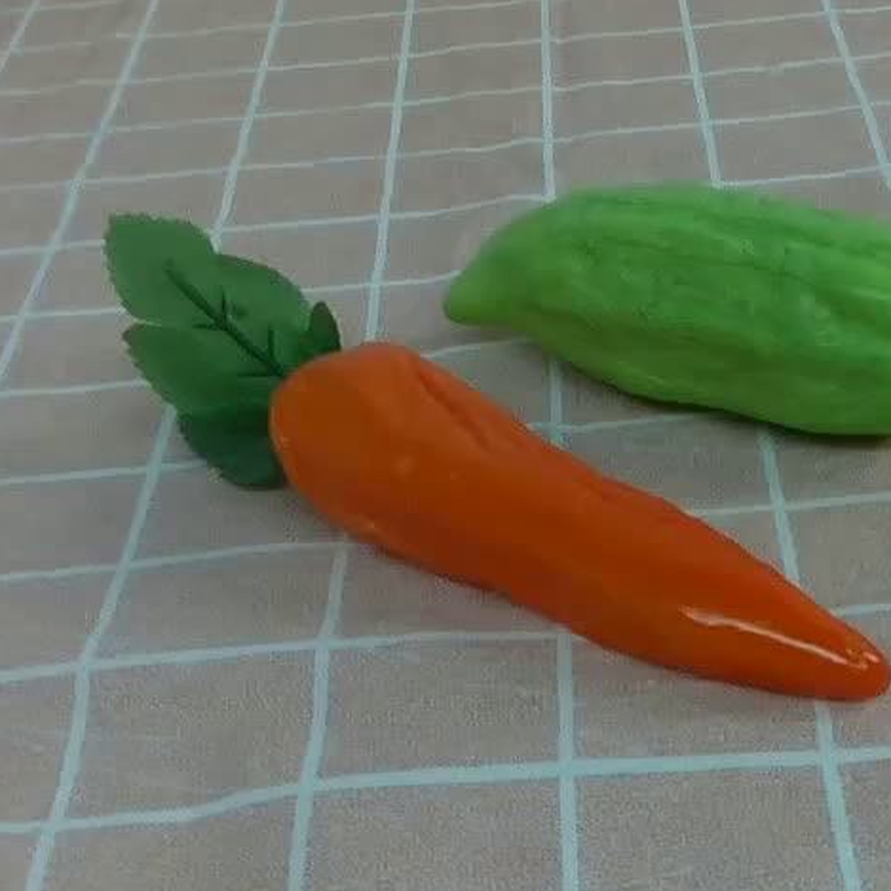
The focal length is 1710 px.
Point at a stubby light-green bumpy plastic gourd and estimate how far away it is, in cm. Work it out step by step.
Location: (758, 306)
Endpoints: (696, 406), (741, 190)
Span in pixels = √((741 - 696)² + (406 - 190)²) = 221 px
Real span ≈ 4.7 cm
Distance = focal length · real span / span in pixels = 1710 · 4.7 / 221 = 36.4 cm
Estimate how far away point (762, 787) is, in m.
0.304
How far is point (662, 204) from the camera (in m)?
0.379
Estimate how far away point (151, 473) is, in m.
0.397
